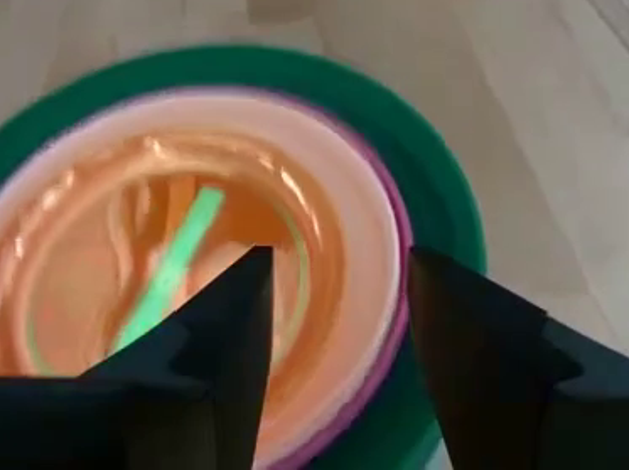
How far apart sideways are the gripper tips and the green plate at pixel <390, 442>, and in what direction? Use centimeters. Return JSON. Positive means left.
Answer: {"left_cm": -2.1}
How much approach distance remains between the fingertips and the green plate at pixel <390, 442>? Use centimeters. Return JSON.
Answer: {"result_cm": 3.3}
What vertical offset, in the gripper frame, lies between the green plate at pixel <390, 442> and the gripper's approach axis? Use centimeters. Return JSON. Count up as positive.
Answer: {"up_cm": -8.0}
